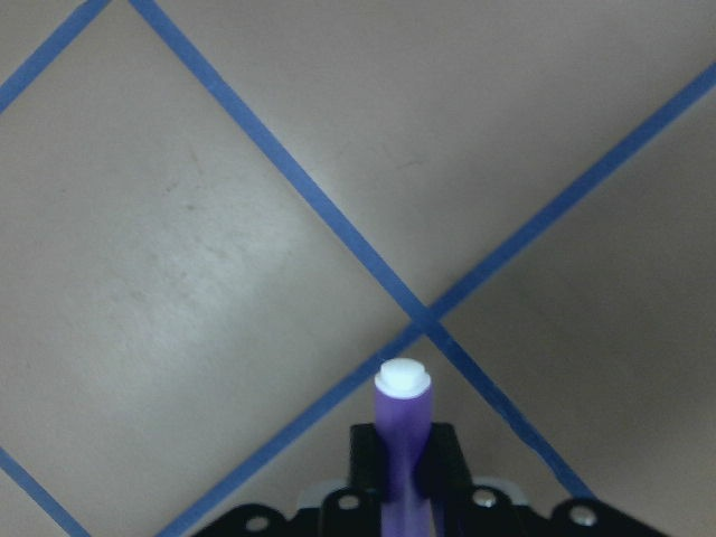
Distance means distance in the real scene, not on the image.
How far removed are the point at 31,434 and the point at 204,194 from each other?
17.4 centimetres

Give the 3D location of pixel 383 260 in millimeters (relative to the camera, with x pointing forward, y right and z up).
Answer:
(281, 12, 6)

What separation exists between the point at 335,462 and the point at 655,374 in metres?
0.186

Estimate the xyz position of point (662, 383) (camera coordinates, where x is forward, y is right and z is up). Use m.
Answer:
(0.287, 0.167, -0.063)

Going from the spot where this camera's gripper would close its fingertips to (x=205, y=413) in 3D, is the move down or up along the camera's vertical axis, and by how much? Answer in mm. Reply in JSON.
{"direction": "down", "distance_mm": 24}

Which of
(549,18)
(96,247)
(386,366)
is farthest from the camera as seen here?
(96,247)

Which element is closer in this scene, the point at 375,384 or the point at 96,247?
the point at 375,384

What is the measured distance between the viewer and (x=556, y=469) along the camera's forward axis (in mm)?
295

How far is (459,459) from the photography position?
0.443 feet

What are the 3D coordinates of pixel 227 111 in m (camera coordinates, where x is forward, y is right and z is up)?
(0.272, -0.070, 0.084)

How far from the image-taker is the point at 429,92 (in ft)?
0.881

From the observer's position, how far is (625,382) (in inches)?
11.32

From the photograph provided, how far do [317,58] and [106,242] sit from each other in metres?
0.150

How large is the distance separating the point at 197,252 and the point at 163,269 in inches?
0.83

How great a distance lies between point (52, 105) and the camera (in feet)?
0.900

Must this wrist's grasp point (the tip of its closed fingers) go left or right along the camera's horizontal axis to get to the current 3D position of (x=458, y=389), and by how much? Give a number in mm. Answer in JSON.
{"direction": "right", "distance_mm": 42}

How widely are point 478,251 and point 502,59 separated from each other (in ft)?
0.324

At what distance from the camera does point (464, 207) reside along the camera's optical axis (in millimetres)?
276

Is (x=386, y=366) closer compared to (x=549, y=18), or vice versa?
(x=386, y=366)

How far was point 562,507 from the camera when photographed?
0.109 meters

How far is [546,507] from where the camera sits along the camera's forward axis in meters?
0.298

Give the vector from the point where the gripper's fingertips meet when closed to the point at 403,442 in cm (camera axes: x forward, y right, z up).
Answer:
(-1.0, 0.0, 0.8)

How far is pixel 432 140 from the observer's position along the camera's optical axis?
272 mm

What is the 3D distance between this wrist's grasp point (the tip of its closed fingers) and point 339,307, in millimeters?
133

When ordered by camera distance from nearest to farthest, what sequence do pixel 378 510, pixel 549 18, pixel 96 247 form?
1. pixel 378 510
2. pixel 549 18
3. pixel 96 247

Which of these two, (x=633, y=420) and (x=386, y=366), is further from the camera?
(x=633, y=420)

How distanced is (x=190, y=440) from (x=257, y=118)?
0.184m
